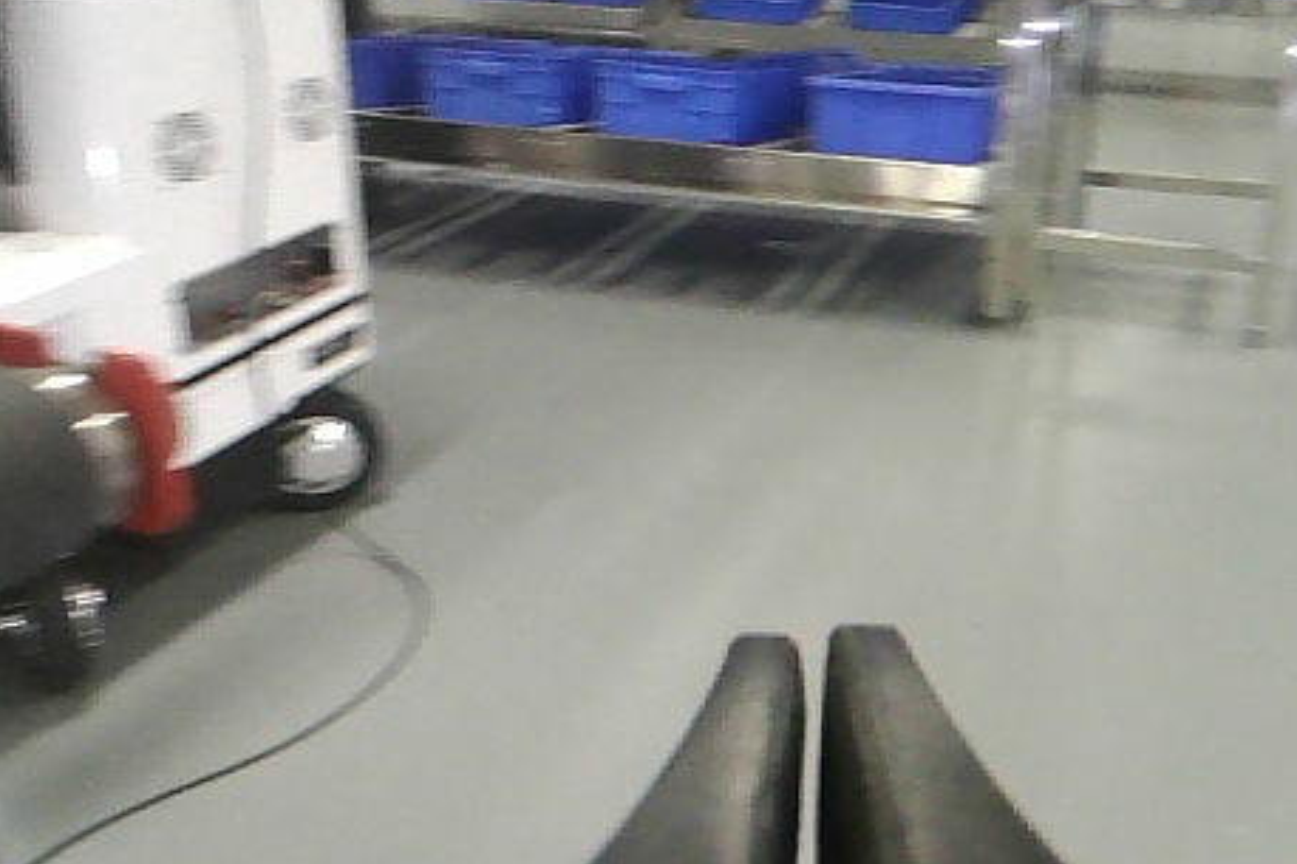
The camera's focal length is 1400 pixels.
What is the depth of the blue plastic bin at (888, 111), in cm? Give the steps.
True size ≈ 36.8 cm
Edges: (809, 108), (996, 117)
Size in the image = sqrt((996 - 809)^2 + (117 - 108)^2) = 187 px
Distance = focal length * true size / size in the image = 1400 * 36.8 / 187 = 275.5 cm
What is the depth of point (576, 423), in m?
2.493
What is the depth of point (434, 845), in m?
1.483
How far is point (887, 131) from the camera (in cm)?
274.7
